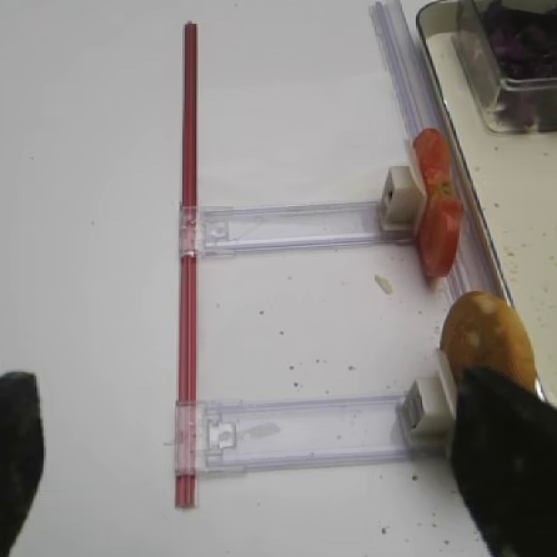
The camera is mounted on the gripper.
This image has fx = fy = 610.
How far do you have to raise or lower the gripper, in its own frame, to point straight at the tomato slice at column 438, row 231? Down 3.7 cm.
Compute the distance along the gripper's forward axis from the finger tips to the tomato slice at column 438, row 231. ~22.9 cm.
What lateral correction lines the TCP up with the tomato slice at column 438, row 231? Right 11.2 cm.
